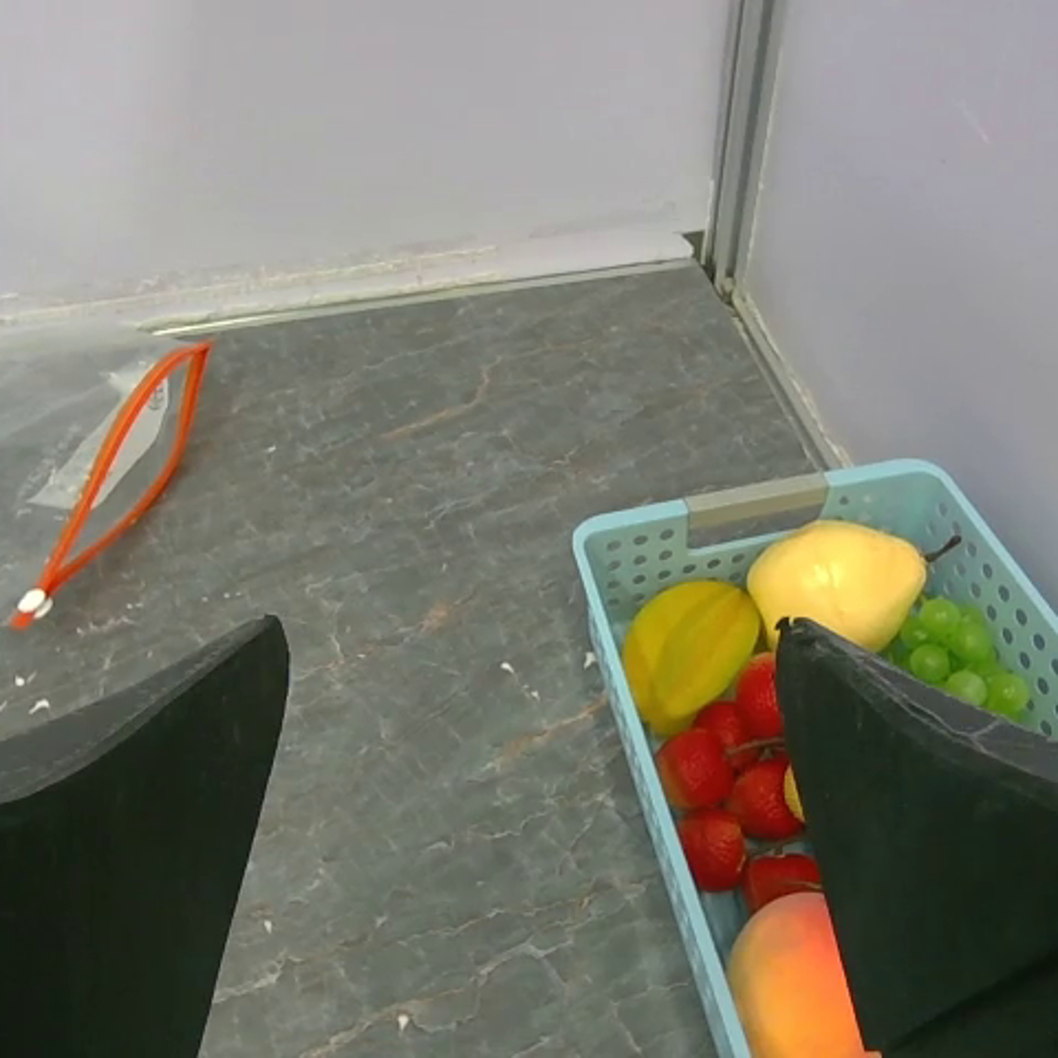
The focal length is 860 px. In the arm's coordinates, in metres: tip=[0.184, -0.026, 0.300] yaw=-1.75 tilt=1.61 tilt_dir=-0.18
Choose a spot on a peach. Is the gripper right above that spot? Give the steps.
Peach: at (785, 964)
Spot straight below the gripper: (572, 1017)
Offset right in the picture ≈ 0.079 m
Offset up in the picture ≈ -0.001 m
Picture right, in the arm's axes = (cos(yaw), sin(yaw)) = (cos(-1.75), sin(-1.75)) = (-0.178, -0.984)
Picture up, in the arm's axes = (-sin(yaw), cos(yaw)) = (0.984, -0.178)
Move = offset right * picture right + offset up * picture up = 0.079 * (-0.178, -0.984) + (-0.001) * (0.984, -0.178) = (-0.015, -0.078) m
Target = tip + move = (0.184, -0.026) + (-0.015, -0.078) = (0.169, -0.104) m
Length of the move = sqrt((-0.015)^2 + (-0.078)^2) = 0.079 m
Lined up (within 0.02 m)? 0.079 >= 0.02, so no
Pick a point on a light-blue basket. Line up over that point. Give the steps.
Light-blue basket: at (638, 552)
Spot straight below the gripper: (572, 1017)
Offset right in the picture ≈ 0.042 m
Offset up in the picture ≈ 0.210 m
Picture right, in the arm's axes = (cos(yaw), sin(yaw)) = (cos(-1.75), sin(-1.75)) = (-0.178, -0.984)
Picture up, in the arm's axes = (-sin(yaw), cos(yaw)) = (0.984, -0.178)
Move = offset right * picture right + offset up * picture up = 0.042 * (-0.178, -0.984) + 0.210 * (0.984, -0.178) = (0.199, -0.079) m
Target = tip + move = (0.184, -0.026) + (0.199, -0.079) = (0.383, -0.105) m
Length of the move = sqrt(0.199^2 + (-0.079)^2) = 0.214 m
Lined up already (within 0.02 m)? 0.214 >= 0.02, so no
